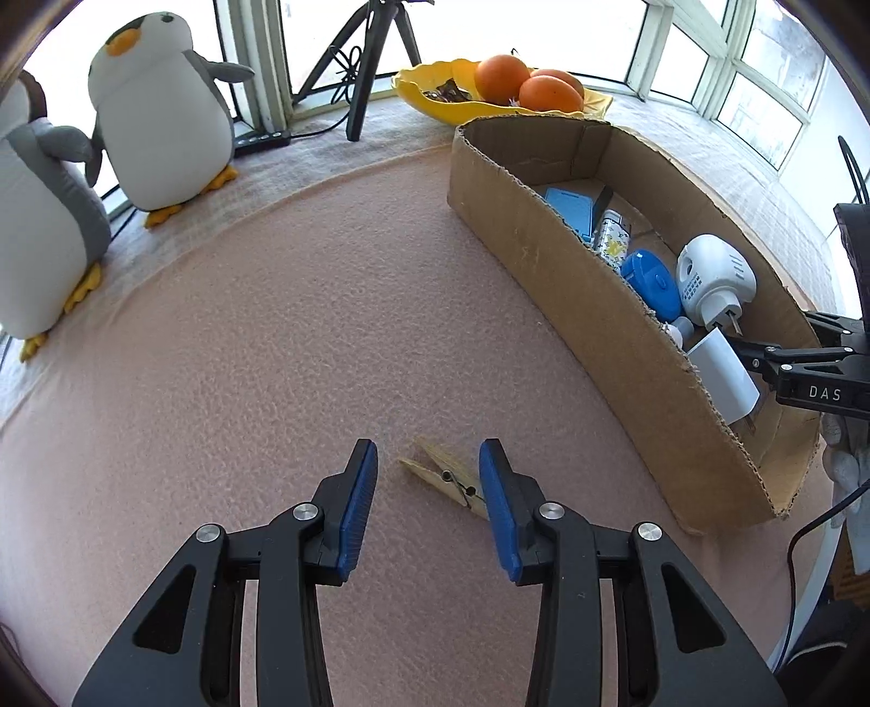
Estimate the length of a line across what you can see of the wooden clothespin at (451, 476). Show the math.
Physical size ≈ 1.5 cm
Edge pixels: (441, 492), (461, 462)
Apparent size = √((461 − 441)² + (492 − 462)²) = 36 px
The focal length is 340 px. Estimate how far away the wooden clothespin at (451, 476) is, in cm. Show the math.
Distance from the camera = focal length × physical size ÷ apparent size = 340 × 1.5 ÷ 36 = 14.2 cm
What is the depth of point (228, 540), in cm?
6.2
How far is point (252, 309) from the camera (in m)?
0.171
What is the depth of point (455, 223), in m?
0.207
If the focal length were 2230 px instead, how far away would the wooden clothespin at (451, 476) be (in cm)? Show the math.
Distance from the camera = focal length × physical size ÷ apparent size = 2230 × 1.5 ÷ 36 = 92.9 cm
